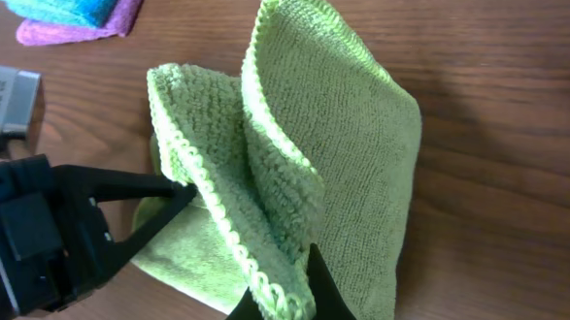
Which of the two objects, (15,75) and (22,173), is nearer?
(22,173)

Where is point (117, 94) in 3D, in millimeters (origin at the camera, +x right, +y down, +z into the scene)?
(-155, -61, 294)

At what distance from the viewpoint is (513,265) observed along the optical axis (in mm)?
145

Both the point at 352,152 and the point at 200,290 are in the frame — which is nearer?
the point at 352,152

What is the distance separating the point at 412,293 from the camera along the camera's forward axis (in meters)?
0.16

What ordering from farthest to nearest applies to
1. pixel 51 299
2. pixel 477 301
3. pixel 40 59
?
1. pixel 40 59
2. pixel 477 301
3. pixel 51 299

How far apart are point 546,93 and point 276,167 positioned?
0.512 ft

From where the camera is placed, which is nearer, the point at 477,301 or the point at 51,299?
the point at 51,299

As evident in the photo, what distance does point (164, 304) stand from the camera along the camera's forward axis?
0.697 feet

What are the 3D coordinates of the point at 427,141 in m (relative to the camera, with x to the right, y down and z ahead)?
(0.080, -0.011, 0.175)

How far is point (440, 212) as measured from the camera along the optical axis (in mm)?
162

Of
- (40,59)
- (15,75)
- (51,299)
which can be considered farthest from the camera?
(40,59)

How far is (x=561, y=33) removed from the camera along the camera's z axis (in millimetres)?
162

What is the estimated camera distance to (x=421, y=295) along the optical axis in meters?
0.16

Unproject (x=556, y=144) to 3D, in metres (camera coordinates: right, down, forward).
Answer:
(0.134, -0.008, 0.150)

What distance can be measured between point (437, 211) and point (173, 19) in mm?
277

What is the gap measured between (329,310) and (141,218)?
0.21 meters

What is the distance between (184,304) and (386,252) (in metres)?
0.14

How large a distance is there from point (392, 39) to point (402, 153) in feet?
0.28

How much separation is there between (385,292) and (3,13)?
0.60 m

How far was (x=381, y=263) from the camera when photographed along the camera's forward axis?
147mm

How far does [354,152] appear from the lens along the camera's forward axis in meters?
0.15

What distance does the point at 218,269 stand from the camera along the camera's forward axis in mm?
197
